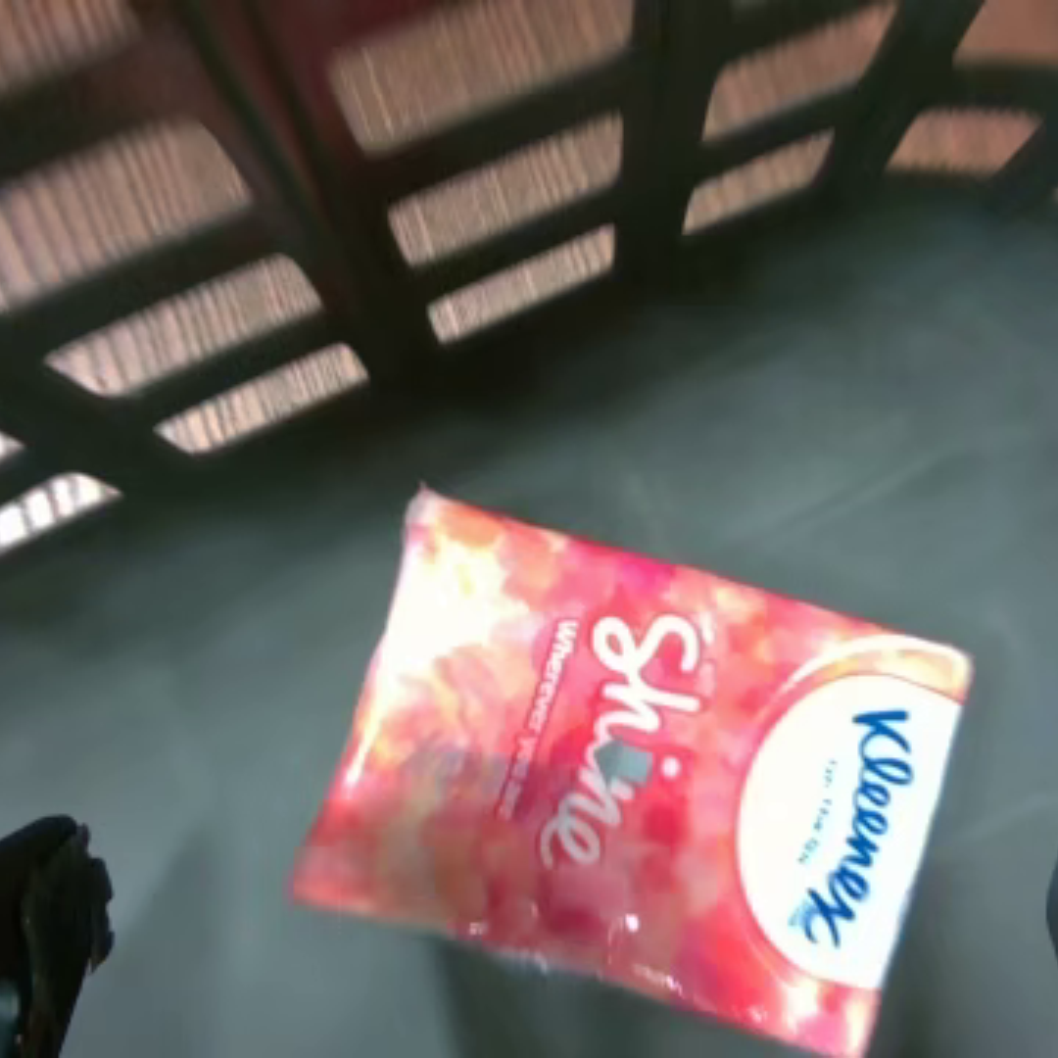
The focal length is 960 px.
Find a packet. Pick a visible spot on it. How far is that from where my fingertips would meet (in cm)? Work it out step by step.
Where the fingertips would meet: at (568, 869), depth ≈ 9.5 cm
Packet: at (639, 789), depth ≈ 11.1 cm
Ahead = object depth − fingertip depth = 11.1 − 9.5 = 1.6 cm
Right of the fingertips ≈ 0.8 cm
Down from the fingertips ≈ -0.4 cm
Total distance = √(ahead² + right² + down²) = √(1.6² + 0.8² + (-0.4)²) = 1.8 cm
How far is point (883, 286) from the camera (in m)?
0.147
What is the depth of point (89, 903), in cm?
9.5
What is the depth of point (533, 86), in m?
0.085
